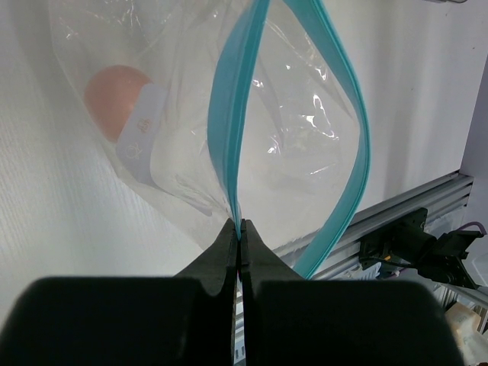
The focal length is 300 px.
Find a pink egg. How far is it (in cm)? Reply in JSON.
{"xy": [112, 91], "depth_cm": 24.1}
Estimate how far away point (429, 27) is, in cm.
44.5
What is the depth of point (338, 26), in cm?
35.1
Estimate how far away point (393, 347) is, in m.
0.03
